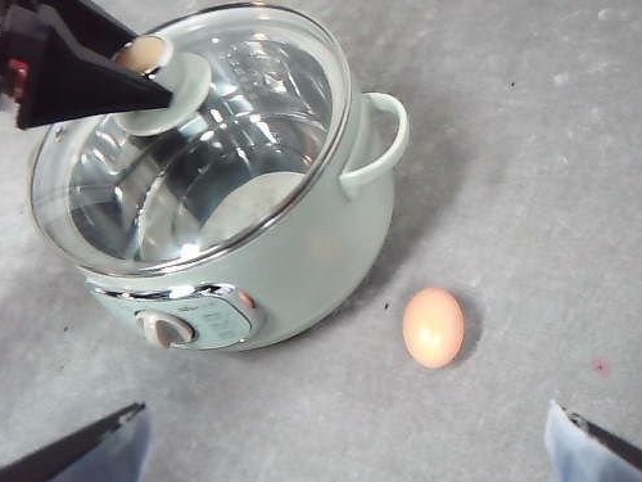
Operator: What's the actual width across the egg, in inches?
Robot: 1.7 inches
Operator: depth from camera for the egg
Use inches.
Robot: 15.4 inches
